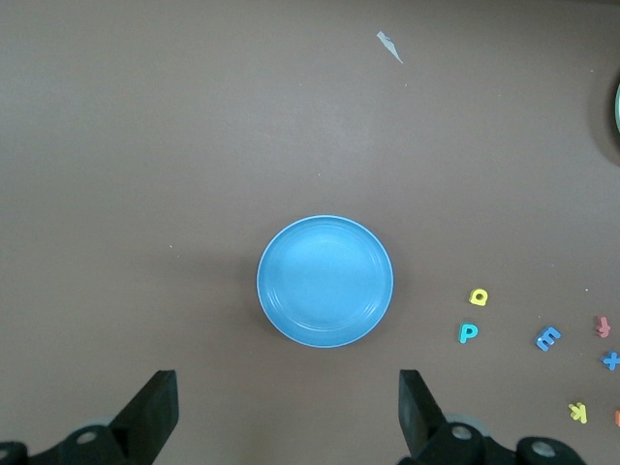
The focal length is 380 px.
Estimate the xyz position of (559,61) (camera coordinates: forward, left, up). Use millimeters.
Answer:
(532, -353, 251)

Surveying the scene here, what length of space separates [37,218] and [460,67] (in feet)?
2.151

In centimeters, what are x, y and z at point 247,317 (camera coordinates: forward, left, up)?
(57.5, 10.0, -12.3)

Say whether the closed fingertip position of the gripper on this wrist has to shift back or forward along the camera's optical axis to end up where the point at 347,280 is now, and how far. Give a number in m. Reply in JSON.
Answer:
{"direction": "forward", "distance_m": 0.399}

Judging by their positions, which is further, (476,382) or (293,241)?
(476,382)

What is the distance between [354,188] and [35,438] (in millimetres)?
641

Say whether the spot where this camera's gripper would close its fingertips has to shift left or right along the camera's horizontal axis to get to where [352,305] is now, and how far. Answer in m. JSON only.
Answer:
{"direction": "right", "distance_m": 0.069}

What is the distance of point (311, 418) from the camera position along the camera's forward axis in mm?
598

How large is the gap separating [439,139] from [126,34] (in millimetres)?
467

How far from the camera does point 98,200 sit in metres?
0.549

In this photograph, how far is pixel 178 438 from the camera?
1.968 feet

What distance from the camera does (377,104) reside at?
0.537m

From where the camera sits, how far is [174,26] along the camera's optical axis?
519mm

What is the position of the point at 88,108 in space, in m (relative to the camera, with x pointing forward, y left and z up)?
(0.532, 0.321, 0.183)

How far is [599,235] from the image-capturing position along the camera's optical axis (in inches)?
22.30

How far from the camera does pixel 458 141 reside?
1.789 feet

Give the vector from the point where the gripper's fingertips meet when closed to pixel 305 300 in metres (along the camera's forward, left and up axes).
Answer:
(0.402, 0.001, -0.034)

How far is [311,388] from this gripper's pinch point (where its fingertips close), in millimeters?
463

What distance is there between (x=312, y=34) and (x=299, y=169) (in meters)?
0.188

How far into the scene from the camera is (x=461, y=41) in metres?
0.527

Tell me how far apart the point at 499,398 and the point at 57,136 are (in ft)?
2.572

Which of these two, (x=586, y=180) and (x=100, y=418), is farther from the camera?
(x=100, y=418)

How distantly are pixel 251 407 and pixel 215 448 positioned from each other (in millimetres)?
93

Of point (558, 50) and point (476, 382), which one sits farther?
point (476, 382)

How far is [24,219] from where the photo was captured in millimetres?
551
